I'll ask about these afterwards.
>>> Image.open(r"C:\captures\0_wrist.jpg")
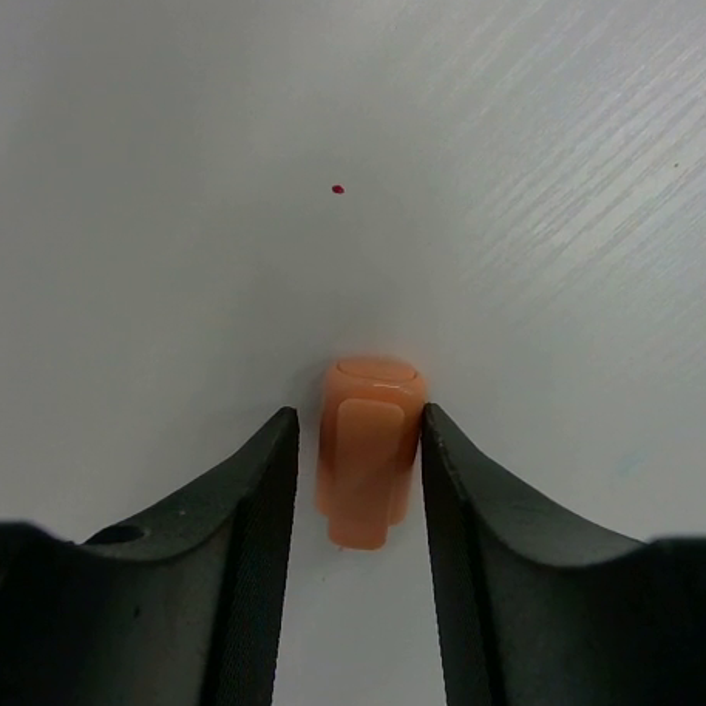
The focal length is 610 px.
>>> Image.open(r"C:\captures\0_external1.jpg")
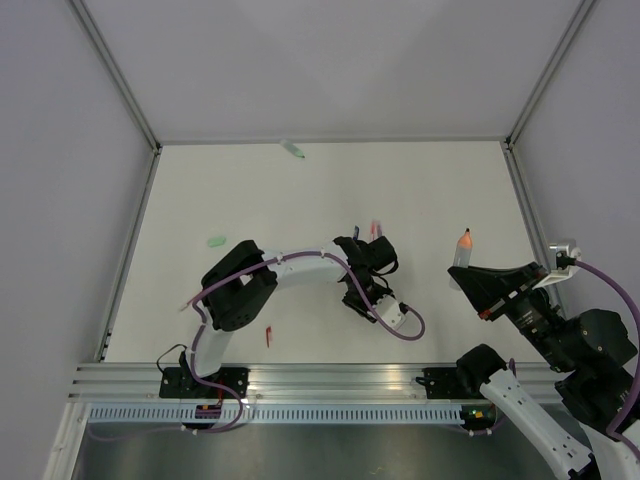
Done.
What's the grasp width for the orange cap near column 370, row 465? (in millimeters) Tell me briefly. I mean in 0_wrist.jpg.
22 mm
